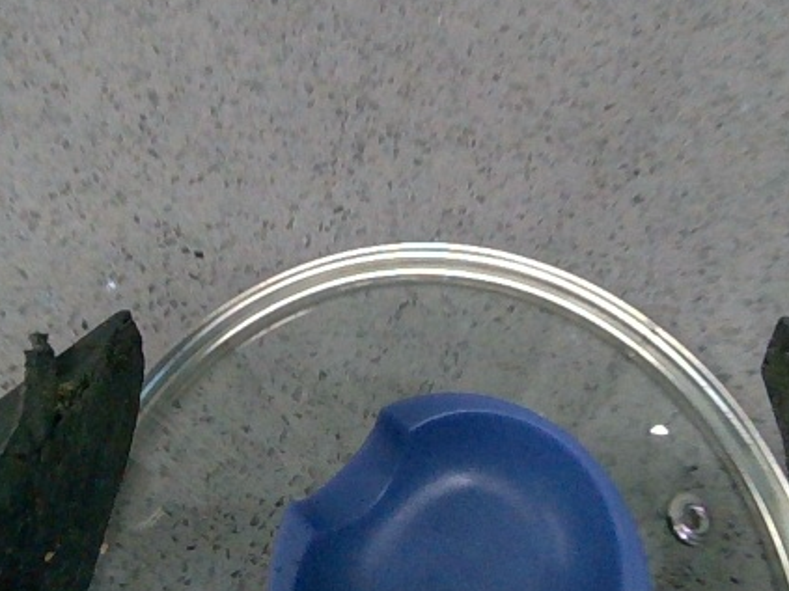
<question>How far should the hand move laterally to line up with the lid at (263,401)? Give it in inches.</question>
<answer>left: 1.5</answer>
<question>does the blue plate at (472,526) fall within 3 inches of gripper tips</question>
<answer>Yep</answer>
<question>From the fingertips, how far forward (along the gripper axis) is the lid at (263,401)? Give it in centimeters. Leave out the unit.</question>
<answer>5.4</answer>
